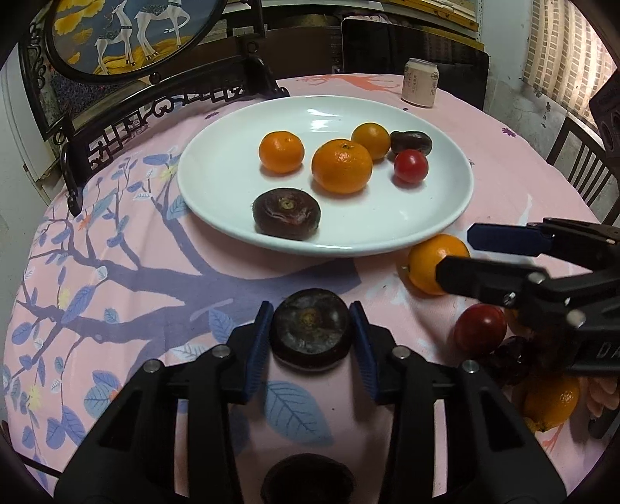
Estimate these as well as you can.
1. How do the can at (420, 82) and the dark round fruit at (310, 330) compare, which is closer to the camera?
dark round fruit
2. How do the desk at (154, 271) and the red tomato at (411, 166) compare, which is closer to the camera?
desk
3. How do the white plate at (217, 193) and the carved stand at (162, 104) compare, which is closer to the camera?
white plate
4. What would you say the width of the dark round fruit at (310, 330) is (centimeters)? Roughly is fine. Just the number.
4
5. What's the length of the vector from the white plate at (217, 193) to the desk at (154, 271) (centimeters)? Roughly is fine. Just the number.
8
